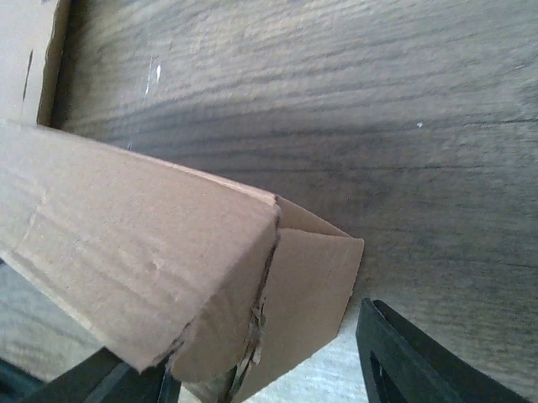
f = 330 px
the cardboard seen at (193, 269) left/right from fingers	2 centimeters to the left
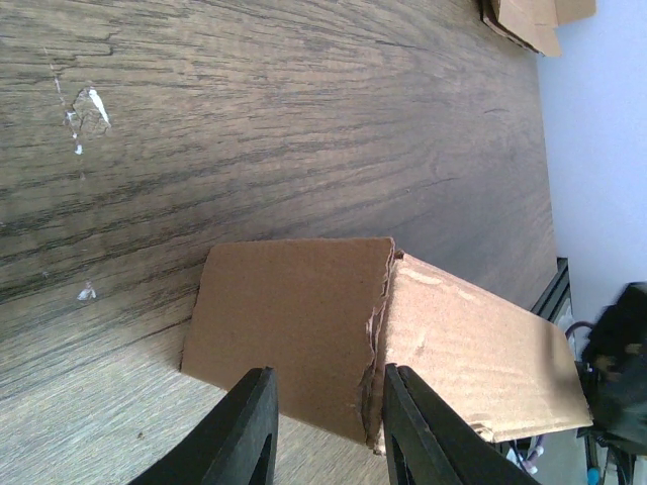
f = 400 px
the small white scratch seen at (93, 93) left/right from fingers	8 centimeters to the left
